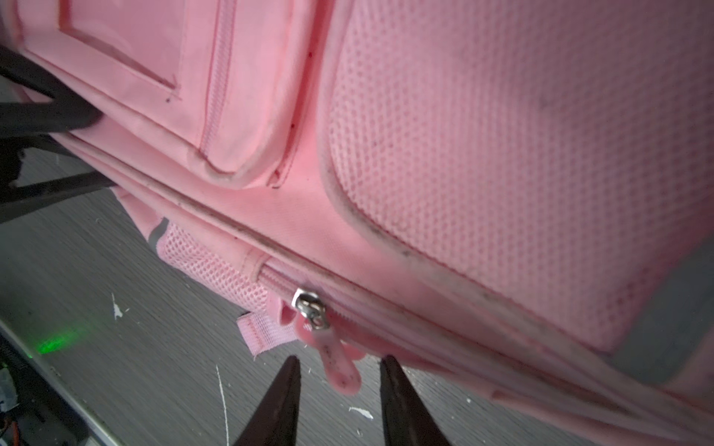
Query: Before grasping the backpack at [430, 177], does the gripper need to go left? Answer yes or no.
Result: no
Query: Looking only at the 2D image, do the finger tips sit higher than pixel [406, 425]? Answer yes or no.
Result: yes
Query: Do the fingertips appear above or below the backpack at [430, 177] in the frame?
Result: below
